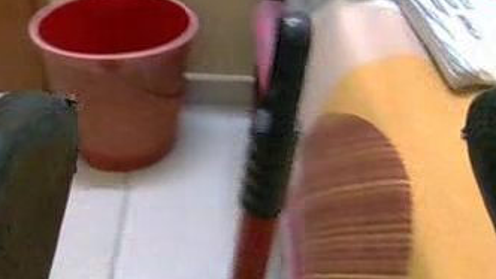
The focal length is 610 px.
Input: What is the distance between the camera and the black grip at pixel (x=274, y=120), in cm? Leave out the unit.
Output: 25.1
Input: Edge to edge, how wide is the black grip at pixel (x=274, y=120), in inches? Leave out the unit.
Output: 0.7
